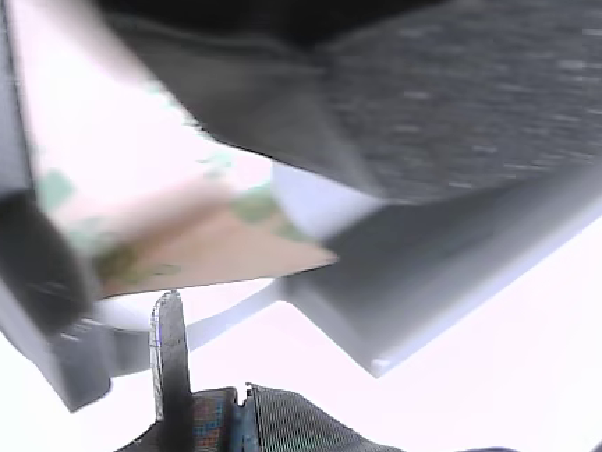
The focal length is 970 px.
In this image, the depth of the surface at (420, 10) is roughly 6.3 centimetres.
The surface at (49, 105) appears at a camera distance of 9.5 centimetres.
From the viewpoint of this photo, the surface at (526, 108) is 7.7 centimetres away.
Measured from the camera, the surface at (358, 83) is 7.0 centimetres away.
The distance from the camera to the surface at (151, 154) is 10.9 centimetres.
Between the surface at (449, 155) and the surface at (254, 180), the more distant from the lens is the surface at (254, 180).
